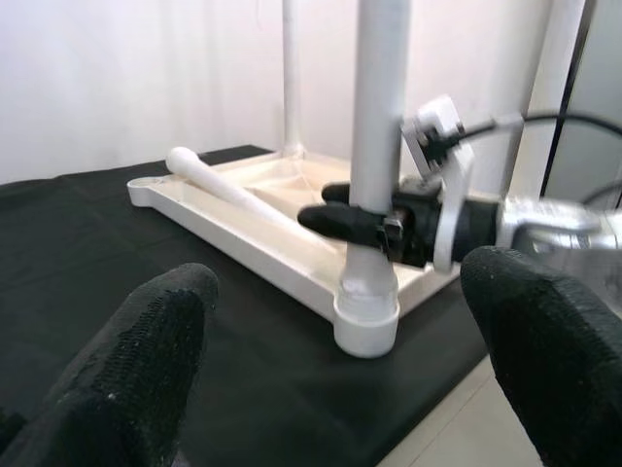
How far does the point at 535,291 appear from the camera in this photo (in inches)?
2.85

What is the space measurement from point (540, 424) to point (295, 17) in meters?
0.698

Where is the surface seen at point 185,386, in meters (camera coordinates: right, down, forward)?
(-0.025, 0.030, 0.076)

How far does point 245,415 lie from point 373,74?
23.9cm

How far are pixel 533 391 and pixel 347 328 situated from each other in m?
0.246

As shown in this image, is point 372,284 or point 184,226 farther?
point 184,226

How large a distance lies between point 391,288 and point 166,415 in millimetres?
251

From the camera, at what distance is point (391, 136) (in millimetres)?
260

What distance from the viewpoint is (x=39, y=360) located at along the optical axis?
1.033 ft

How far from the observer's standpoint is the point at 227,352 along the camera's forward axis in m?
0.320

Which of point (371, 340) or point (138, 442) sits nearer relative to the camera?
point (138, 442)

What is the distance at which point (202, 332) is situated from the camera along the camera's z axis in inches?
3.40

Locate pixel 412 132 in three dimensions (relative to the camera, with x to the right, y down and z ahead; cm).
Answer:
(6.3, -6.5, 25.7)

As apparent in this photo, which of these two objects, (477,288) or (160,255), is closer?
(477,288)

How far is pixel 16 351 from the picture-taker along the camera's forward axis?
323 millimetres

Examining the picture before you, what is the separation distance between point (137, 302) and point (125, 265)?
416 millimetres

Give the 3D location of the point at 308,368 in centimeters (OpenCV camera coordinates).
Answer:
(-0.5, 10.4, 30.5)

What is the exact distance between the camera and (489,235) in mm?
261

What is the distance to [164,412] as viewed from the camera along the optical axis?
6.8 cm

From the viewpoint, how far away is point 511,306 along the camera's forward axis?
7.8cm

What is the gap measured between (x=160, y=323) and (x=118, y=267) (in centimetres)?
42.1

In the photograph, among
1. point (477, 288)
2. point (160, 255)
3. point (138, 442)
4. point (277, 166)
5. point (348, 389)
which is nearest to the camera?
point (138, 442)

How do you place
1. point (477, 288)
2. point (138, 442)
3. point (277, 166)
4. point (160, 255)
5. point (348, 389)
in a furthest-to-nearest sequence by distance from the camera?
point (277, 166) → point (160, 255) → point (348, 389) → point (477, 288) → point (138, 442)
